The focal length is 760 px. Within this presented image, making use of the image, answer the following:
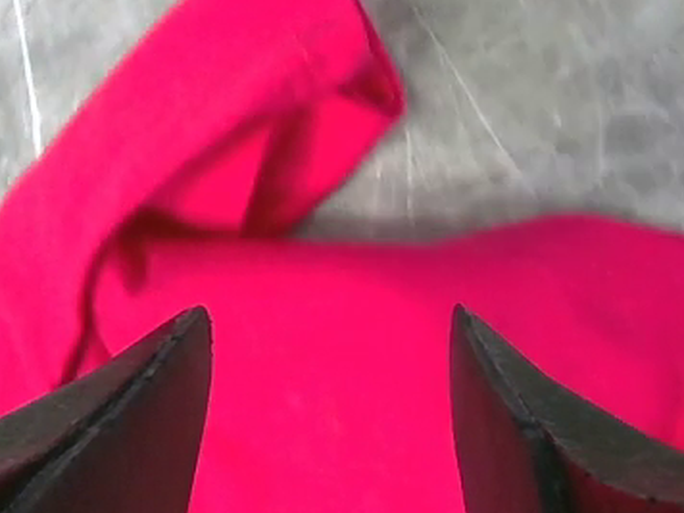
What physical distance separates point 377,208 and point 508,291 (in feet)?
0.154

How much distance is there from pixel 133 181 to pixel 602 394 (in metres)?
0.139

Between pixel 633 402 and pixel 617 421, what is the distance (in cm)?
12.6

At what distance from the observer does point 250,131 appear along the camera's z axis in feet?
0.663

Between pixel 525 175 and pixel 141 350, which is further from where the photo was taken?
pixel 525 175

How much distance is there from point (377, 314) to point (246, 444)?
0.061m

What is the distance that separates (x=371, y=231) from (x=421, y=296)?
31 millimetres

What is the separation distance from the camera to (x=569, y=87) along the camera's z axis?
0.672 feet

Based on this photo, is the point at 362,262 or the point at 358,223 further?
the point at 358,223

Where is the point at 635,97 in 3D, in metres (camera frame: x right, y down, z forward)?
(0.079, -0.043, 0.201)

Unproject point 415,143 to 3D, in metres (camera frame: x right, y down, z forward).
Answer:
(0.022, -0.033, 0.219)

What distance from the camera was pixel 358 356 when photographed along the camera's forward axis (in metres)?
0.215

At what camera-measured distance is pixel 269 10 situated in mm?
199

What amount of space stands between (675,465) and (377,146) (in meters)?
0.159

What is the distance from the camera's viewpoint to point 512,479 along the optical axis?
8.7 centimetres

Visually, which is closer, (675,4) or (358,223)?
(675,4)

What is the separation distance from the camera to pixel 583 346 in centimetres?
20.6

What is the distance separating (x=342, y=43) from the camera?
0.637 feet

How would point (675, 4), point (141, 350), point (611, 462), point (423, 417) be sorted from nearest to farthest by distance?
1. point (611, 462)
2. point (141, 350)
3. point (675, 4)
4. point (423, 417)

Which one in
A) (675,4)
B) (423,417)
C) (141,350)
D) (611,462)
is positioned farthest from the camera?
(423,417)

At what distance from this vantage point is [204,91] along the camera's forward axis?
0.651 ft

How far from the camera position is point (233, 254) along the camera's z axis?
21.1 cm

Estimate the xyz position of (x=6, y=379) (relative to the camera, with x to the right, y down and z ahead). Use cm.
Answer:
(-10.8, 3.9, 24.5)
